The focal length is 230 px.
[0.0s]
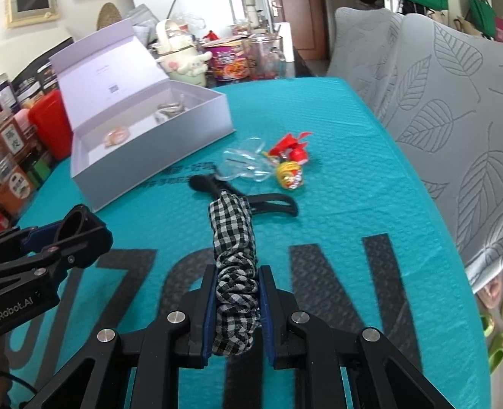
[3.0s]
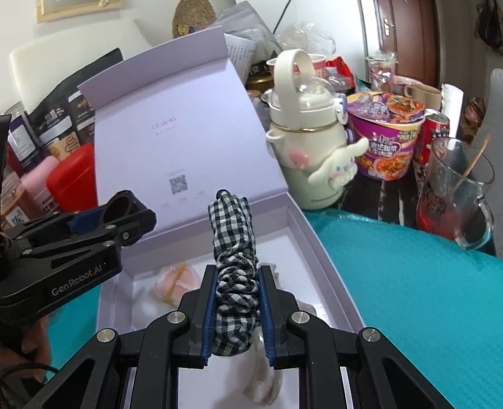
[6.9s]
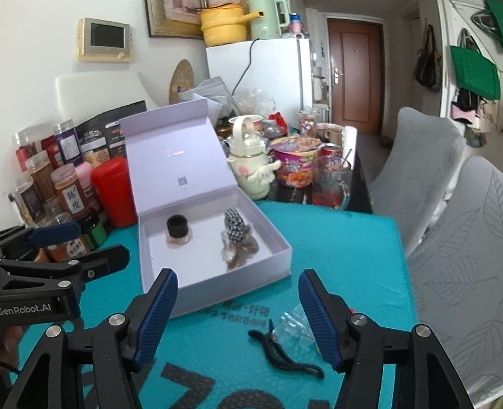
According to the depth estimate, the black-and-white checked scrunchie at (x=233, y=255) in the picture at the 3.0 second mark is 0.113 m from the camera.
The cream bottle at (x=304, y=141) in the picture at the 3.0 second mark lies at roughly 0.232 m from the camera.
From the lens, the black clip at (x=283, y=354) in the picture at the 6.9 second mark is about 0.236 m away.
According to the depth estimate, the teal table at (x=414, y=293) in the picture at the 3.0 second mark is 0.176 m from the camera.
